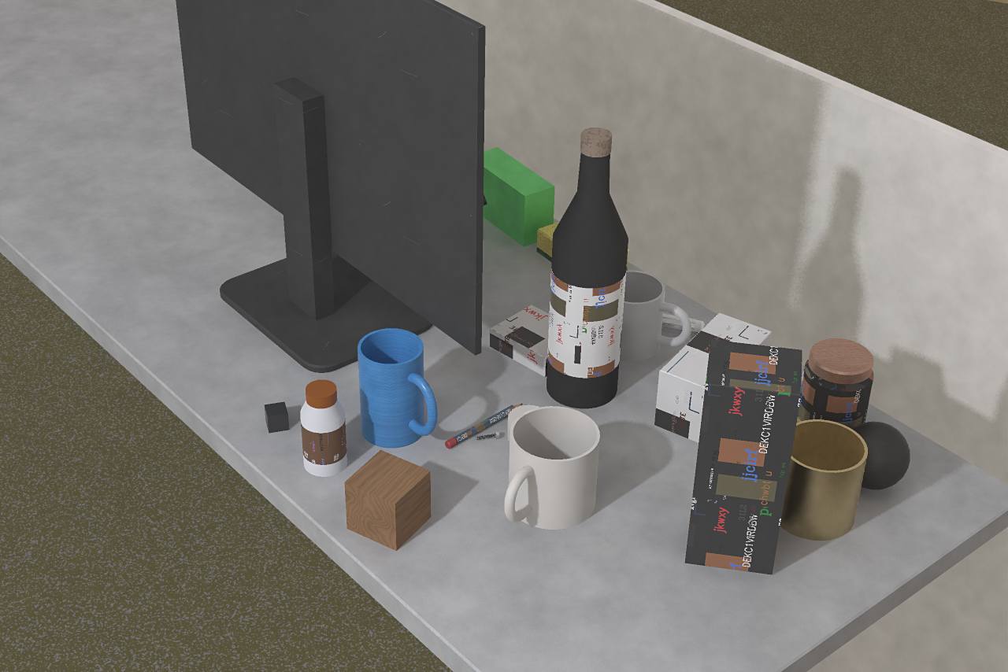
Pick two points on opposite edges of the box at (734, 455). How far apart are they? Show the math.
Physical size ≈ 7.9 cm
Opposite edges: (698, 451), (789, 462)
Apparent size = √((789 − 698)² + (462 − 451)²) = 92 px
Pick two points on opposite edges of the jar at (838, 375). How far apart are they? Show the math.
Physical size ≈ 8.3 cm
Opposite edges: (830, 420), (845, 339)
Apparent size = √((845 − 830)² + (420 − 339)²) = 82 px
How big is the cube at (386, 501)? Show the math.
Physical size ≈ 7.9 cm
Opposite edges: (370, 538), (405, 460)
Apparent size = √((405 − 370)² + (538 − 460)²) = 85 px
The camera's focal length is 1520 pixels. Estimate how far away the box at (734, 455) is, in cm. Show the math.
Distance from the camera = focal length × physical size ÷ apparent size = 1520 × 7.9 ÷ 92 = 130.5 cm
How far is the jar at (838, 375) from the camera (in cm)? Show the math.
Distance from the camera = focal length × physical size ÷ apparent size = 1520 × 8.3 ÷ 82 = 153.9 cm
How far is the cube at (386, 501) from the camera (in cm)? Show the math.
Distance from the camera = focal length × physical size ÷ apparent size = 1520 × 7.9 ÷ 85 = 141.3 cm
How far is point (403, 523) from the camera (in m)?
1.400
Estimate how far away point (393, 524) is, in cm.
138.9
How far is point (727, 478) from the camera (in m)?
1.335
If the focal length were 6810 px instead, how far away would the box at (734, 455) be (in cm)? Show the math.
Distance from the camera = focal length × physical size ÷ apparent size = 6810 × 7.9 ÷ 92 = 584.8 cm
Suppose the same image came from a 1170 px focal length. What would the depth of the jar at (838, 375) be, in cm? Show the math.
Distance from the camera = focal length × physical size ÷ apparent size = 1170 × 8.3 ÷ 82 = 118.4 cm
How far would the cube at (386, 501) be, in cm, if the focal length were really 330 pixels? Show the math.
Distance from the camera = focal length × physical size ÷ apparent size = 330 × 7.9 ÷ 85 = 30.7 cm
